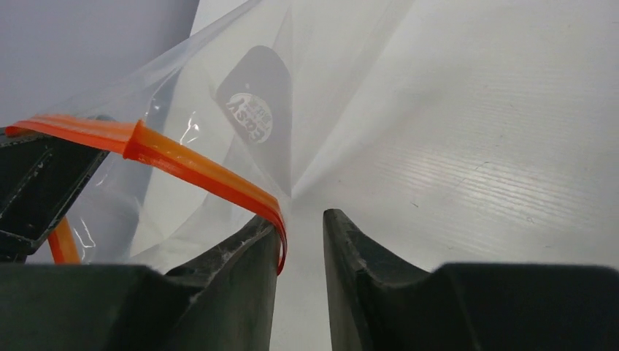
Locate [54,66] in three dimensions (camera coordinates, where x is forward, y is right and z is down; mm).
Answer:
(494, -401, -170)

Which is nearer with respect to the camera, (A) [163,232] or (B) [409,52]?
(B) [409,52]

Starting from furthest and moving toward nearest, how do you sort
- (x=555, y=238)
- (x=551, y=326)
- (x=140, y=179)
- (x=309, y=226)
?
(x=140, y=179)
(x=309, y=226)
(x=555, y=238)
(x=551, y=326)

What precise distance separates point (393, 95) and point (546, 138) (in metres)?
0.14

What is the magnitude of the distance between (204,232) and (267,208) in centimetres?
40.0

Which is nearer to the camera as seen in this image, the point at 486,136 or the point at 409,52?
the point at 486,136

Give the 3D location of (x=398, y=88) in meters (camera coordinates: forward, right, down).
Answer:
(0.341, 0.100, -0.093)

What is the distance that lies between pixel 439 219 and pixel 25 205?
31.3cm

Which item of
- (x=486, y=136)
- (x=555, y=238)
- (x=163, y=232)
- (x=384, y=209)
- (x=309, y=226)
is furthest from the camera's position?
(x=163, y=232)

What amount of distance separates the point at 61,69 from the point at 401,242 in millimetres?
576

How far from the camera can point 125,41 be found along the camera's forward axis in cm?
55.9

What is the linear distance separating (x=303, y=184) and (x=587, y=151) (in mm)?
274

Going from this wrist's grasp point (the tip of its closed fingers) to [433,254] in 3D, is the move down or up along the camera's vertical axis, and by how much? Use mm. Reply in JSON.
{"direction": "down", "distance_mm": 57}

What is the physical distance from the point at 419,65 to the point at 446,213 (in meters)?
0.16

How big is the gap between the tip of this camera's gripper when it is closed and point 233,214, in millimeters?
323

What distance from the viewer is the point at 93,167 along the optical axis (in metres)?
0.20

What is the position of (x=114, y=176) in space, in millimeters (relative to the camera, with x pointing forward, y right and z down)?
(606, -374, 5)

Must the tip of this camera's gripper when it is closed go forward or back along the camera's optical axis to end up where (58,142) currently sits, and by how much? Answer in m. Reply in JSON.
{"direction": "forward", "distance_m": 0.032}

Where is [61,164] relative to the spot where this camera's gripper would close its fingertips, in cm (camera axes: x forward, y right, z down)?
(3.6, -14.3, -2.4)

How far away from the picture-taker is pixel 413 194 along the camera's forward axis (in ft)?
1.04

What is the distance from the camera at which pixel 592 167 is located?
9.40 inches

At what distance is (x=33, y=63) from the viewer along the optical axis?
47.6 cm

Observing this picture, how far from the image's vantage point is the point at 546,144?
25.7 centimetres

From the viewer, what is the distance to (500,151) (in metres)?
0.28

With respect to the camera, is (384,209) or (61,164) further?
(384,209)

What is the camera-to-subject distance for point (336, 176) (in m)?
0.37

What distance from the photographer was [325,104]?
0.40 meters
